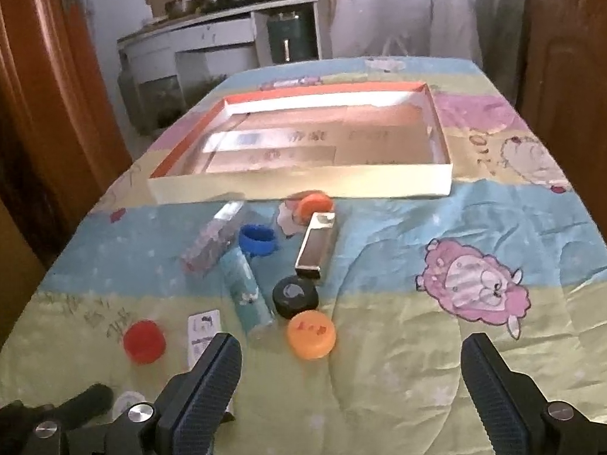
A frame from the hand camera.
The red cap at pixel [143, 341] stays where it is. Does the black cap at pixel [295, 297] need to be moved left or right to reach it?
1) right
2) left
2
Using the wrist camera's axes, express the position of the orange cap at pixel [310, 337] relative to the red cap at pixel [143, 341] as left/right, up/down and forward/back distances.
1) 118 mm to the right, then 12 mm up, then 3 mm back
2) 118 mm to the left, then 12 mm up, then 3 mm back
1
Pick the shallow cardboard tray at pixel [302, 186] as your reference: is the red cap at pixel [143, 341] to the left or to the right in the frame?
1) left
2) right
1
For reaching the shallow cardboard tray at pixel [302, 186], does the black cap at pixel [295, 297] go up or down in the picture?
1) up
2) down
1
